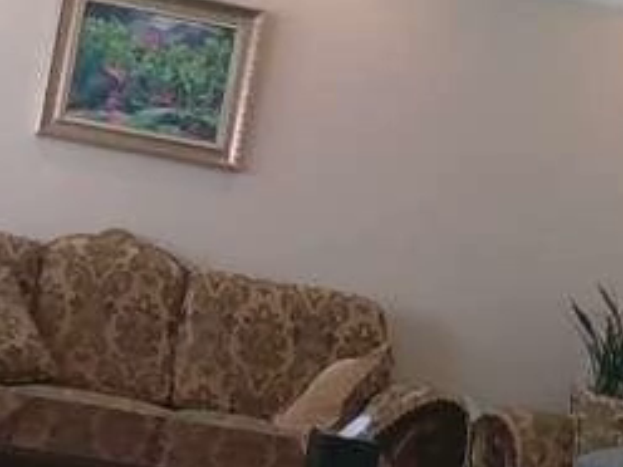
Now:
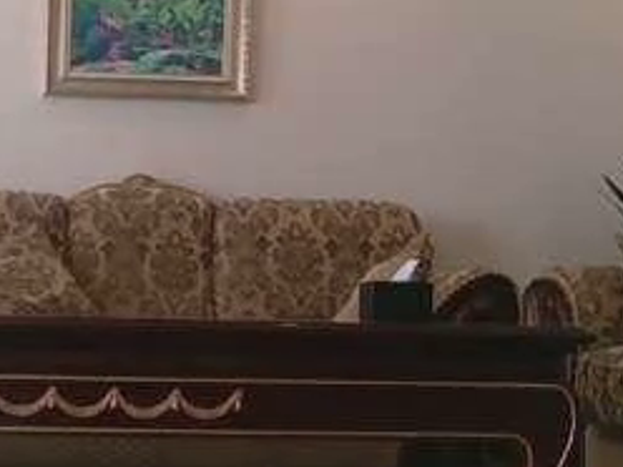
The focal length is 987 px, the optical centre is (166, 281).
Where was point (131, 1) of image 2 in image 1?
[136, 54]
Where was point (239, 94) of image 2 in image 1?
[230, 163]
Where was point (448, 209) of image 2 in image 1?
[415, 307]
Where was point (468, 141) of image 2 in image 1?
[446, 243]
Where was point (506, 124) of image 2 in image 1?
[486, 232]
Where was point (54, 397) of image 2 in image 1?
out of view
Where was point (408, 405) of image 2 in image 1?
out of view
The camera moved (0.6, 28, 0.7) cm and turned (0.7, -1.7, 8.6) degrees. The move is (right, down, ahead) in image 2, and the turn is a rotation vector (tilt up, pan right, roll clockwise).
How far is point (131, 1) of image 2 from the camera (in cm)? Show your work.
In image 1: (136, 54)
Lens distortion: small
Corrected for the turn = (136, 54) rotated by (-0.7, 1.7, -8.6) degrees = (133, 72)
Disparity in y = 72 - 1 = 71 px
Pixels from centre = 72 - 281 = -209 px
Depth = (focal length * move down - pixels from centre * move ahead) / disparity = (987 * 28 - (-209) * 0.7) / 71 = (27636 - (-146.3)) / 71 = 27782.3 / 71 = 391.3 cm
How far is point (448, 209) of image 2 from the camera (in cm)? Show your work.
In image 1: (415, 307)
Lens distortion: small
Corrected for the turn = (415, 307) rotated by (-0.7, 1.7, -8.6) degrees = (448, 279)
Disparity in y = 279 - 209 = 70 px
Pixels from centre = 279 - 281 = -2 px
Depth = (focal length * move down - pixels from centre * move ahead) / disparity = (987 * 28 - (-2) * 0.7) / 70 = (27636 - (-1.4)) / 70 = 27637.4 / 70 = 394.8 cm
